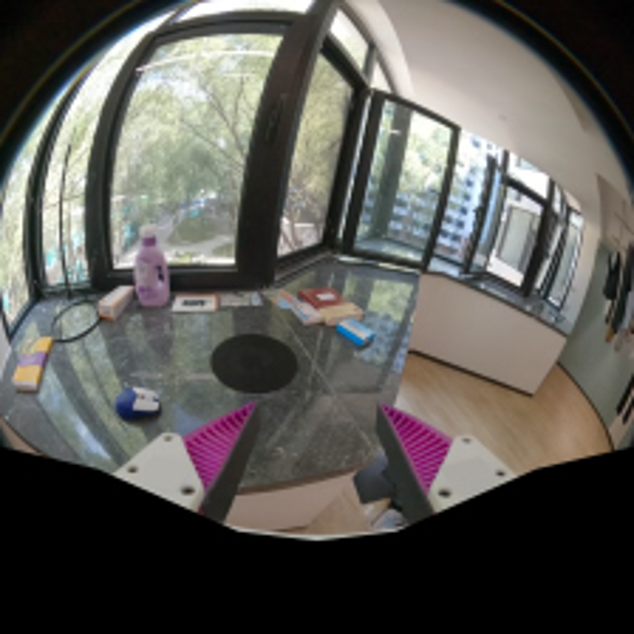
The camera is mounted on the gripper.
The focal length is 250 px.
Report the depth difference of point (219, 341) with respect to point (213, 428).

About 20.6 inches further away.

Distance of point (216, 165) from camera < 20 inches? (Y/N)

N

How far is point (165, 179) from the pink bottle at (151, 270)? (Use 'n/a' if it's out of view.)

About 12.9 inches, straight-line.

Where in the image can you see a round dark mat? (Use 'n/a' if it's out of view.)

(256, 363)

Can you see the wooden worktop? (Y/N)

N

